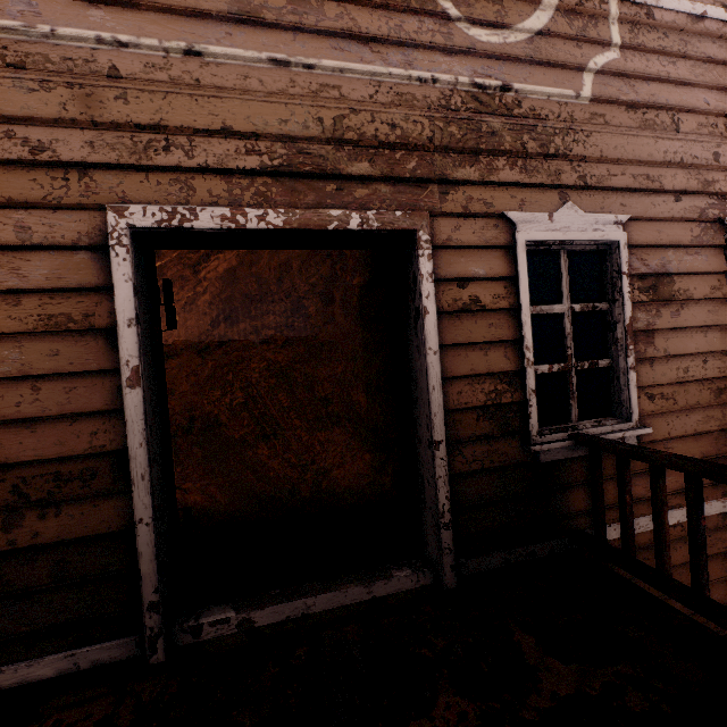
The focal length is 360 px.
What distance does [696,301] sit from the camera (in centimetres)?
292

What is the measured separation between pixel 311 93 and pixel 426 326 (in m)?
1.55

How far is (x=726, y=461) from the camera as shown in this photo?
9.82ft

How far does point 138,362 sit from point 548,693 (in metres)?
2.48

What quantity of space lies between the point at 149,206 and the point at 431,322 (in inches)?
64.6

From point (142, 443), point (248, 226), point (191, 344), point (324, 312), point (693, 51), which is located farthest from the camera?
point (324, 312)

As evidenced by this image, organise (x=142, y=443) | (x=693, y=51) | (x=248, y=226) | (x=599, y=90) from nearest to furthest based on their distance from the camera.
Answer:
(x=142, y=443) → (x=248, y=226) → (x=599, y=90) → (x=693, y=51)

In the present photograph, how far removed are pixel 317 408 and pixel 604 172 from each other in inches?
142

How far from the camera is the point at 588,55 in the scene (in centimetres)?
266

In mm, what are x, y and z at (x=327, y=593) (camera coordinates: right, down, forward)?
(-214, 1374, 2172)

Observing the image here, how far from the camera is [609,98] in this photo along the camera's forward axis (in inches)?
106

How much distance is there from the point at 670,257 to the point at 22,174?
4.24 m

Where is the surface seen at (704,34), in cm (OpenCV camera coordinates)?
(277, -266, 295)

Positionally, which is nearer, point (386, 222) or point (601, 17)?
point (386, 222)

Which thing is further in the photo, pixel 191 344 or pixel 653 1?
pixel 191 344

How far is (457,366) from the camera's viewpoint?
239 cm

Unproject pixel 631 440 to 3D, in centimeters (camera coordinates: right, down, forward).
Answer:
(197, 56, 267)

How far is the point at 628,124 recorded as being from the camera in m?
2.76

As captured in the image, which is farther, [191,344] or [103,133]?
[191,344]

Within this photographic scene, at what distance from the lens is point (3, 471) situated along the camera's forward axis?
5.91ft

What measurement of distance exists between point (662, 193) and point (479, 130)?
5.35ft

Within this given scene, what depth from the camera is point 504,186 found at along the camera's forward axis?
2496 millimetres

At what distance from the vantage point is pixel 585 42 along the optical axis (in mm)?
2662
